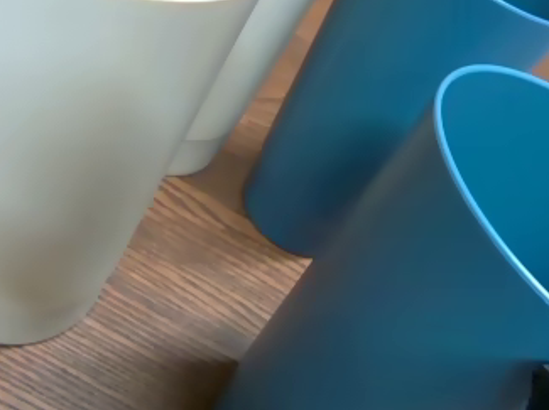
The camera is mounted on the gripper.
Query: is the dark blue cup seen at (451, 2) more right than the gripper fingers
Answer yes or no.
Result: Yes.
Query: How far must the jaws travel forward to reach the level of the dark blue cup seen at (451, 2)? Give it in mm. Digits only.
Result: 128
